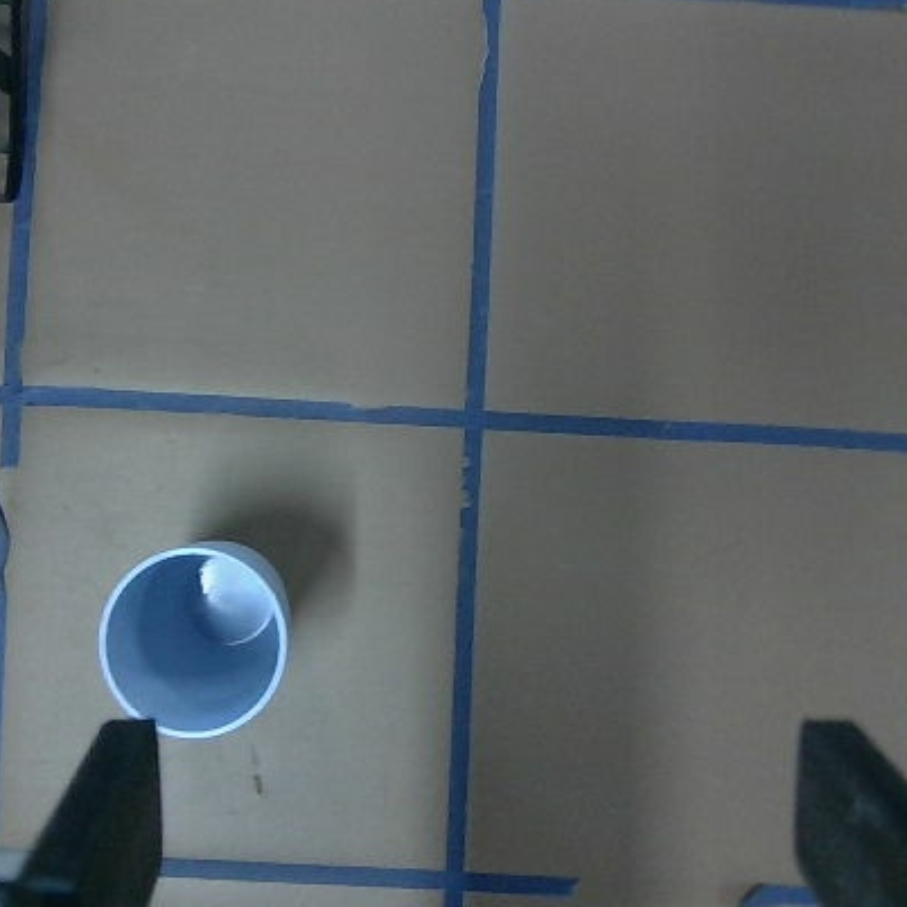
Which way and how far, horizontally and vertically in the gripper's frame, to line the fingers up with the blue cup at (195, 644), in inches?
left 4.3 inches; down 4.6 inches
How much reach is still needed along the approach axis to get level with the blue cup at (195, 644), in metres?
0.347 metres
